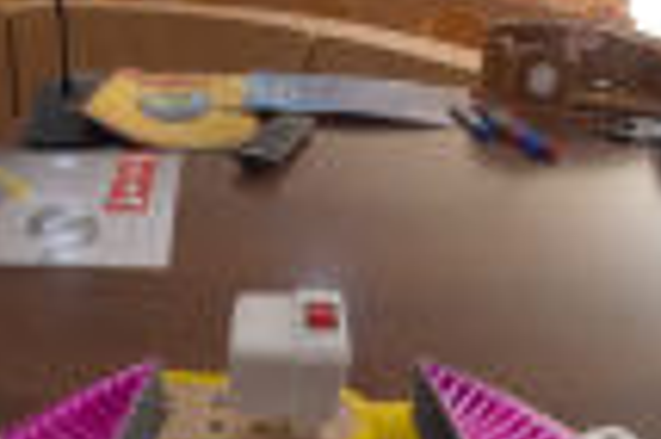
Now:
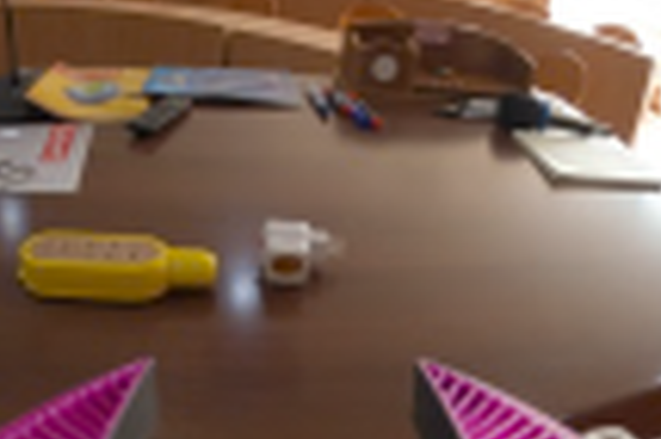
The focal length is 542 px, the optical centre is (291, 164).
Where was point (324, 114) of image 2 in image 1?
[483, 136]
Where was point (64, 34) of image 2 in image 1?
[125, 39]
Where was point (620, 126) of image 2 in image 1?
out of view
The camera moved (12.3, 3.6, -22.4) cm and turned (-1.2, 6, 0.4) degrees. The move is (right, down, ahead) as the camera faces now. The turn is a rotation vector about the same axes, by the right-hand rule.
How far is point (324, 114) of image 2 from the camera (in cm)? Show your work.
Match in image 1: (483, 136)
Lens distortion: too large to triangulate
Depth ≈ 91.8 cm
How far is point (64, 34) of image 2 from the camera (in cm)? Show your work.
Match in image 1: (125, 39)
Lens distortion: too large to triangulate
Depth ≈ 256.2 cm
